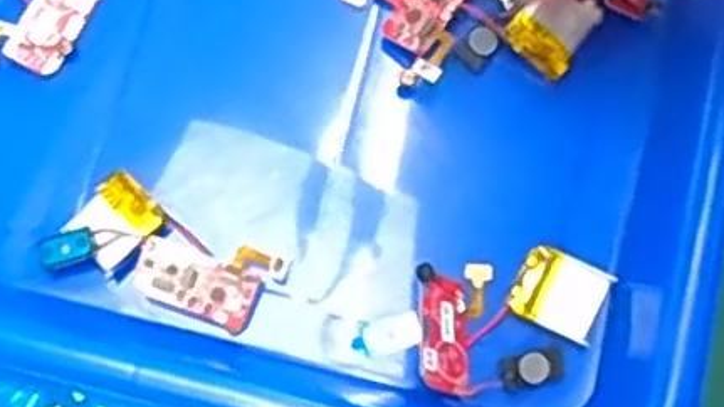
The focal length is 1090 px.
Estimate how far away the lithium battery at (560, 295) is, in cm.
27.2
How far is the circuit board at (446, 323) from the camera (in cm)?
26.6
